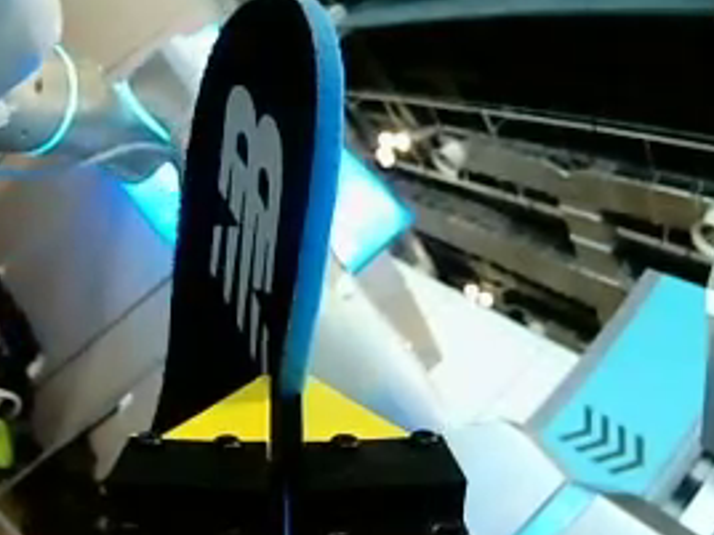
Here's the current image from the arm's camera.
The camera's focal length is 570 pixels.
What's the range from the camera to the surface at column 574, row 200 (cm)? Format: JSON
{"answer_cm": 616.3}

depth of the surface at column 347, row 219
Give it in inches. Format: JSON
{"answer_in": 69.5}

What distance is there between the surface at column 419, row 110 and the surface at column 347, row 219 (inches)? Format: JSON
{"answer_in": 220.9}

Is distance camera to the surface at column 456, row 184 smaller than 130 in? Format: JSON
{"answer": false}

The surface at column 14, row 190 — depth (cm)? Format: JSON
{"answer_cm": 184.4}

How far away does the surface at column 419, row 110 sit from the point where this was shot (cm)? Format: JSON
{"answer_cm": 699.9}

